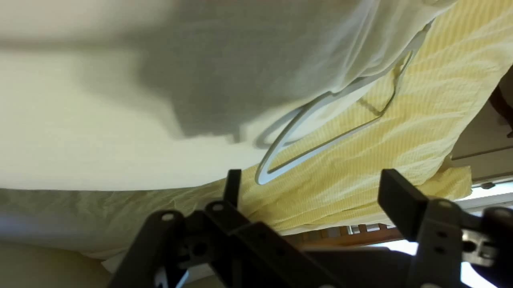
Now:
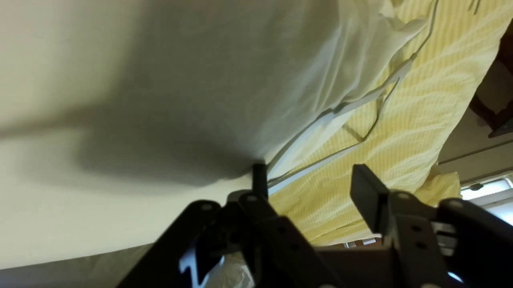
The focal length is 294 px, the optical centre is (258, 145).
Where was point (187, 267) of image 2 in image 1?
on the gripper
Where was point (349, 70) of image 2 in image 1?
[379, 34]
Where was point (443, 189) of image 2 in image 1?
[453, 181]
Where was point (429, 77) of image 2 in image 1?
[454, 60]
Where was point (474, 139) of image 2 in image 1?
[492, 137]
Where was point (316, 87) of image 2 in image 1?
[349, 43]
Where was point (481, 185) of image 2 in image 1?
[493, 184]
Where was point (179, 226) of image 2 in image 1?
on the gripper
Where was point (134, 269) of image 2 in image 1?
on the gripper
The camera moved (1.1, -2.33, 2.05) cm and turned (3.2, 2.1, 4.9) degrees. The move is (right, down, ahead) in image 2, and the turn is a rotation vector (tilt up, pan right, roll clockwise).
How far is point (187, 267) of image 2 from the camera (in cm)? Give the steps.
Same point in image 1: it moves with the camera, so can't triangulate
Depth: about 9.1 cm
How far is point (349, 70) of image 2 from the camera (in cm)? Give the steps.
Same point in image 1: (379, 34)
Lens distortion: small
Corrected for the turn = (379, 34) rotated by (-3.2, -2.1, -4.9) degrees = (355, 45)
Disparity in y = 45 - 70 = -25 px
Pixels from centre = 45 - 145 = -100 px
Depth = (focal length * move down - pixels from centre * move ahead) / disparity = (294 * (-2.33) - (-100) * 2.05) / (-25) = (-685.02 - (-205)) / (-25) = -480.02 / (-25) = 19.2 cm
